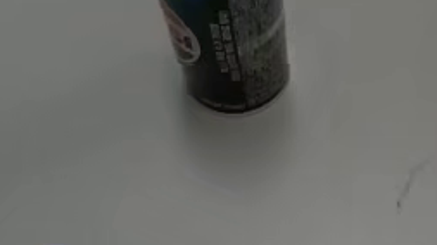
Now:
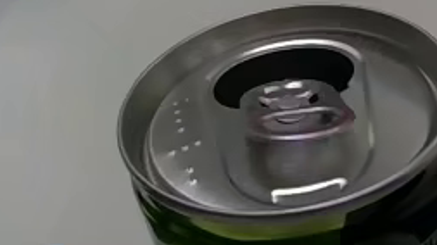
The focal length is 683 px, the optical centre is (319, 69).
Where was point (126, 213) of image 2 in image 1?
out of view
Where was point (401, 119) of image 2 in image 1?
out of view
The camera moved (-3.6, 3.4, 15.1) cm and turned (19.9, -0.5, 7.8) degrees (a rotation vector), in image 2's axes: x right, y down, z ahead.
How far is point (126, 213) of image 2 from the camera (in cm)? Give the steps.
Same point in image 1: out of view, so can't triangulate
Estimated depth ≈ 22.0 cm
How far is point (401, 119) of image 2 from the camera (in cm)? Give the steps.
Same point in image 1: out of view, so can't triangulate
Estimated depth ≈ 9.5 cm
